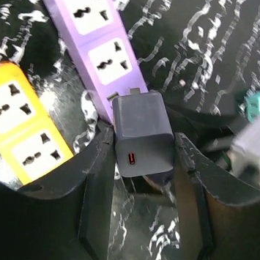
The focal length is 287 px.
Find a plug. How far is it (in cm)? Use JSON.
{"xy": [141, 120], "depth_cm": 13.9}
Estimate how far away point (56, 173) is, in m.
0.086
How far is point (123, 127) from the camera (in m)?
0.137
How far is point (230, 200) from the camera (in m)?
0.061
